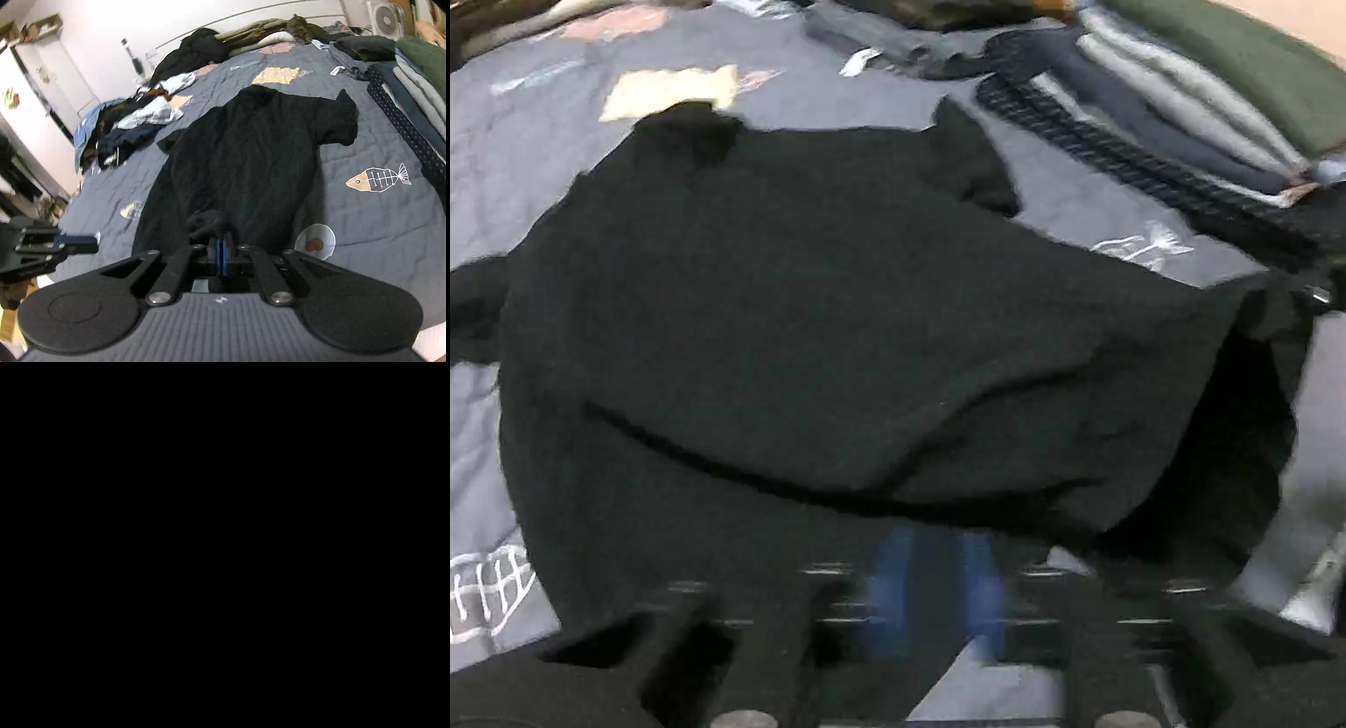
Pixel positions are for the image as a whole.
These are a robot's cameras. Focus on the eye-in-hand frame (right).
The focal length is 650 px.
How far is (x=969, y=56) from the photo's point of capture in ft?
2.65

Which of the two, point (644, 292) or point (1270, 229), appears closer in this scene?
point (644, 292)

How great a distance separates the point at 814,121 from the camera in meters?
0.72

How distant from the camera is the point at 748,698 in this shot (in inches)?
2.58

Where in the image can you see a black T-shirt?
[835, 330]

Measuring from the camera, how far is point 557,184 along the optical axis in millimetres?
616

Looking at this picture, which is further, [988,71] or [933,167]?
[988,71]

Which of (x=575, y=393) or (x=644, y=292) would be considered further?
(x=644, y=292)

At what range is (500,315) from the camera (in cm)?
41.5

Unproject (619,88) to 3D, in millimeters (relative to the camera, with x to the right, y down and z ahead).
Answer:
(-410, -401, 836)

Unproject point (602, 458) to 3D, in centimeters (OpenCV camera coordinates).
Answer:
(-16.2, 5.0, 33.0)

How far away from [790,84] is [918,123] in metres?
0.22

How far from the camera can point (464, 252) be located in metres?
0.52

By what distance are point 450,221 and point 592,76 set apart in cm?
43.5

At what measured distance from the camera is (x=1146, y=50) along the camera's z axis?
0.56m

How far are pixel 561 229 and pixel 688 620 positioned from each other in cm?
44.7

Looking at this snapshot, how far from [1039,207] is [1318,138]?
26.8 cm

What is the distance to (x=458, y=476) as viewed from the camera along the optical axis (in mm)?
336
